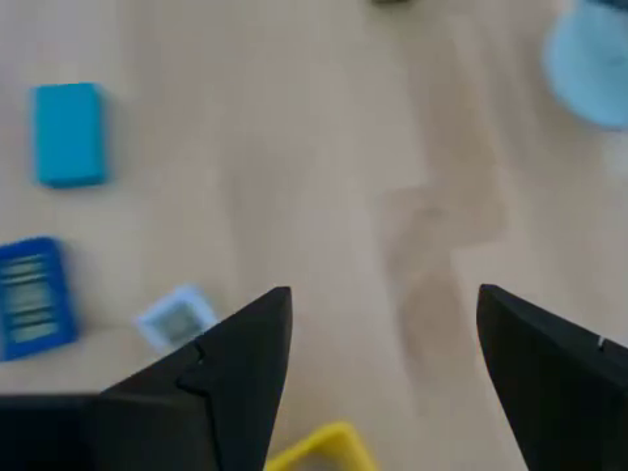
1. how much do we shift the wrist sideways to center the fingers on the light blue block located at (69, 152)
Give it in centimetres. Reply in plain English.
To line the gripper up with the light blue block located at (69, 152), it needs to move 17.5 cm left.
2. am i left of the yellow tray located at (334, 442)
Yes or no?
No.
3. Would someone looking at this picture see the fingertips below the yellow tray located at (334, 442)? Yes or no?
No.
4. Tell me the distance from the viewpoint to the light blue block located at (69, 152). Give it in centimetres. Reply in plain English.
As far as I can tell, the light blue block located at (69, 152) is 24.9 cm from the camera.
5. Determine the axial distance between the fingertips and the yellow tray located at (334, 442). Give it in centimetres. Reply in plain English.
Along where the gripper points, the separation between its tips and the yellow tray located at (334, 442) is 6.8 cm.
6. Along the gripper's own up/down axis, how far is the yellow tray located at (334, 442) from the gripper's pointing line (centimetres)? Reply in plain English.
To line the gripper up with the yellow tray located at (334, 442) in its own frame, it must move 11.9 cm down.
